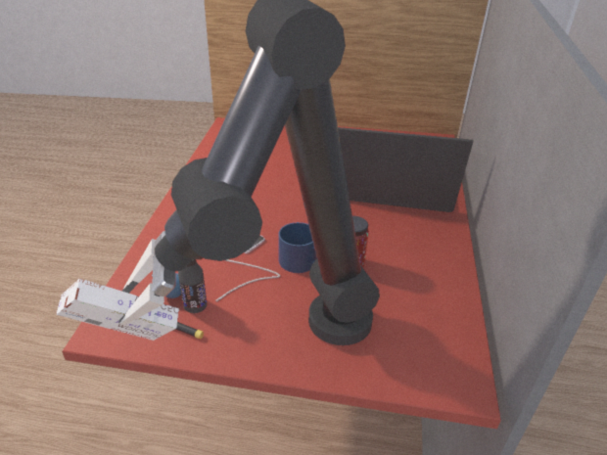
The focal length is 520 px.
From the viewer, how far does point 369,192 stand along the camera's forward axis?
1.420 metres

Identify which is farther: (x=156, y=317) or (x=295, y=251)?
(x=295, y=251)

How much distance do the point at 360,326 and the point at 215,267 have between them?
38.2cm

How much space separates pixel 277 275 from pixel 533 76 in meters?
0.658

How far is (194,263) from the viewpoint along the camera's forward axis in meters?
1.028

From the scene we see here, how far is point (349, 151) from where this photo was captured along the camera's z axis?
1.339 meters

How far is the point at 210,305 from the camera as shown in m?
1.107

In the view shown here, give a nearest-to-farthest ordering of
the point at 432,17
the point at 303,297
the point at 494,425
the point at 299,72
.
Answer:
the point at 299,72
the point at 494,425
the point at 303,297
the point at 432,17

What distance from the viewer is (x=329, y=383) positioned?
0.953 meters

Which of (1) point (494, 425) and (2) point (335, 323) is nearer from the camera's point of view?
(1) point (494, 425)

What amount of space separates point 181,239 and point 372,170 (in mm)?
775

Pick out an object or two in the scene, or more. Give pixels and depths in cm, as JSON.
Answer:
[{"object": "mug", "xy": [296, 253], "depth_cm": 116.8}, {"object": "bottle", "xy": [193, 288], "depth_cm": 104.5}, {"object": "box", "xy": [113, 309], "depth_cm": 79.4}, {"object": "laptop", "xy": [403, 168], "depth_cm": 134.6}]

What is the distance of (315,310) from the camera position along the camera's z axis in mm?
1056

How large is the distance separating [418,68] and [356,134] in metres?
0.526

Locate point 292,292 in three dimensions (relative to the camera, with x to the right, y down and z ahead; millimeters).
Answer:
(-25, 144, 1149)

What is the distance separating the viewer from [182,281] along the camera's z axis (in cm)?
103.8

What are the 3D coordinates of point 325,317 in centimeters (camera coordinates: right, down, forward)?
(4.4, 18.1, 104.1)

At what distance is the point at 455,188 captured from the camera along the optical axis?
1.359 meters
